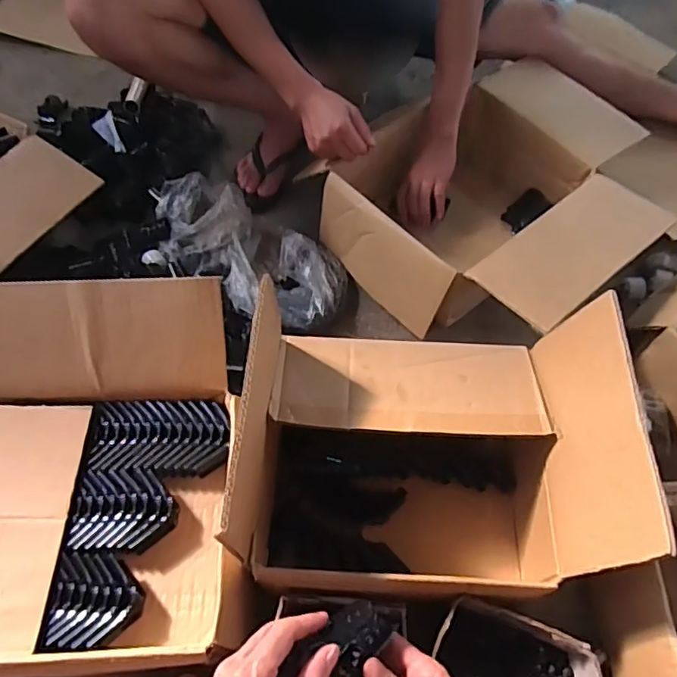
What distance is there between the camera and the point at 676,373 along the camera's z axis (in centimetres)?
71.1

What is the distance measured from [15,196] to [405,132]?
0.62m

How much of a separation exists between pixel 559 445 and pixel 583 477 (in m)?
0.05

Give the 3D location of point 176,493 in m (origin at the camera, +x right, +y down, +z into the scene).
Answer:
(-0.189, 0.181, 0.654)

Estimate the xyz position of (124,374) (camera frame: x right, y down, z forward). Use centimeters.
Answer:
(-25.0, 4.2, 65.5)

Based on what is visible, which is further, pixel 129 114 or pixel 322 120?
pixel 129 114

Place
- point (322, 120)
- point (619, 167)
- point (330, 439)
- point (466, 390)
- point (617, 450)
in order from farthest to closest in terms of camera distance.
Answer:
point (619, 167) → point (322, 120) → point (330, 439) → point (466, 390) → point (617, 450)

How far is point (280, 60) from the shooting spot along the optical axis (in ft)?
2.75

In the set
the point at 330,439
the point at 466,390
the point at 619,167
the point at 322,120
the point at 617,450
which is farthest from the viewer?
the point at 619,167

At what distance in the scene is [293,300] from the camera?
0.85 meters

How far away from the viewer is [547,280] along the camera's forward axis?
725 mm

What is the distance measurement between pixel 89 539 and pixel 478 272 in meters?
0.56

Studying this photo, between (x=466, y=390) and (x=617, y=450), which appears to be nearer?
(x=617, y=450)

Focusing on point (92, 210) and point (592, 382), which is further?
point (92, 210)

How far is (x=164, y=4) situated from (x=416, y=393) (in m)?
0.65

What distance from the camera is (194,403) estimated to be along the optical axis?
2.287 ft

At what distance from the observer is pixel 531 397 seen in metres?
0.62

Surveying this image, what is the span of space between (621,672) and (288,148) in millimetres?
893

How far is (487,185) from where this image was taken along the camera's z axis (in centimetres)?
104.3

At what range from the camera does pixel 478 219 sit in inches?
38.12

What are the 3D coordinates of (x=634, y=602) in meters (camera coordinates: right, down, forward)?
(0.307, 0.273, 0.579)

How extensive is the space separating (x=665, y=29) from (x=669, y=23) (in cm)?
2.1

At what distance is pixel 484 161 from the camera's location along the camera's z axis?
102.8cm
